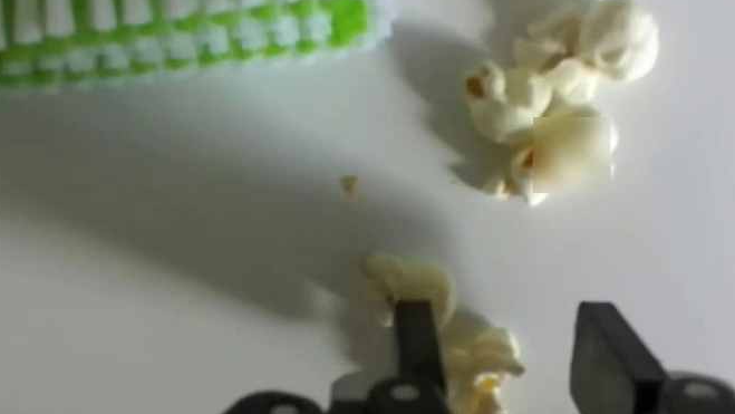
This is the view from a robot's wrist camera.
the spot at [570, 408] camera distance (inches)	7.3
deeper of the spot at [464, 183] and the spot at [230, 3]	spot at [464, 183]
the spot at [250, 143] distance to camera (inches)	7.1
straight-line distance the spot at [230, 3] to the spot at [464, 183] (inches)	2.7
the spot at [600, 154] camera range (inches)	6.7
range to the spot at [173, 411] (inches)	7.1
the spot at [400, 132] distance to camera (inches)	7.1
